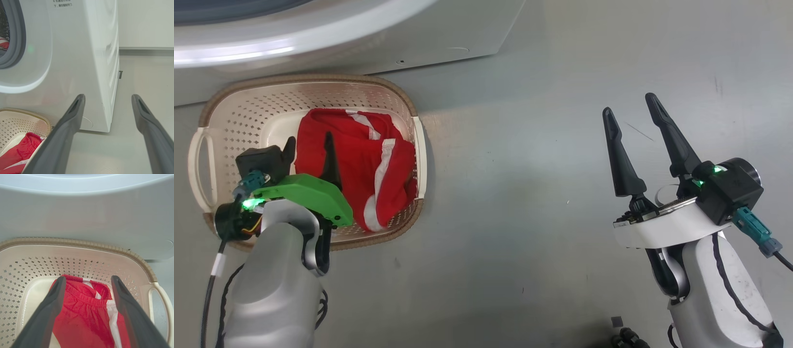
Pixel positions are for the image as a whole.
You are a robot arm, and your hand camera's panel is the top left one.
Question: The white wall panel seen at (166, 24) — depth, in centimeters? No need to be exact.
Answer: About 59 centimeters from the camera.

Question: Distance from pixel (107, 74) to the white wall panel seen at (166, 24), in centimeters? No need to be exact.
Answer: Roughly 56 centimeters in a straight line.

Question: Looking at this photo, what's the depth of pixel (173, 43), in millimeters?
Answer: 652 millimeters, roughly.

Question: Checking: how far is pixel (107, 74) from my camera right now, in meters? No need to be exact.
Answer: I'd say 0.32 meters.

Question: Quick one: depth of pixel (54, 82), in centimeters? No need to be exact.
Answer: 29 centimeters, roughly.

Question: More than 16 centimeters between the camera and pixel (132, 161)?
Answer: Yes

